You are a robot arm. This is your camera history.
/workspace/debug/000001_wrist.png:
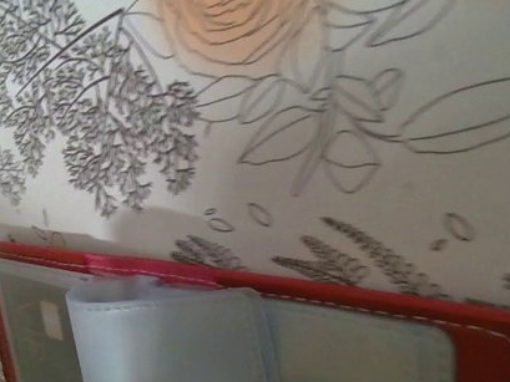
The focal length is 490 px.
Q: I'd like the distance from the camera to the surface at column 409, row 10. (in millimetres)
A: 71
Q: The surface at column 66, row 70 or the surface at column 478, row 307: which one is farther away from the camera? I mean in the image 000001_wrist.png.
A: surface at column 66, row 70
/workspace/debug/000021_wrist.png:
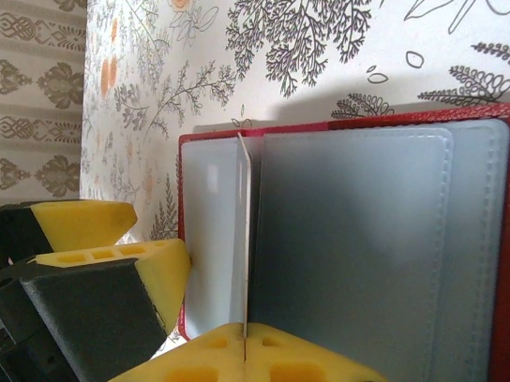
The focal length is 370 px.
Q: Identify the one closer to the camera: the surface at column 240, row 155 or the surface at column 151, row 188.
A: surface at column 240, row 155
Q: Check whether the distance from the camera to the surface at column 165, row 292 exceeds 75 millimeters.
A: yes
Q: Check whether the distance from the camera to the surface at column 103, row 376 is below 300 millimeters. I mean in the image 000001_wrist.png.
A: yes
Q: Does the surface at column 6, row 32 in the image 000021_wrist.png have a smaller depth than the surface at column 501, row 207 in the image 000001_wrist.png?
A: no
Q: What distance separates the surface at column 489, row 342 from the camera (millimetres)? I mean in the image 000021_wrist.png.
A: 68
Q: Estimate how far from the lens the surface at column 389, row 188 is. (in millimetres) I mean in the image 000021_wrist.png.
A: 84
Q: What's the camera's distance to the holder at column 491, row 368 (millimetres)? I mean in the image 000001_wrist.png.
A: 71
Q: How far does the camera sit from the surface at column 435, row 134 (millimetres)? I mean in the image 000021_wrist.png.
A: 75
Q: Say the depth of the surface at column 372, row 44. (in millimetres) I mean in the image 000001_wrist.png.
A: 75
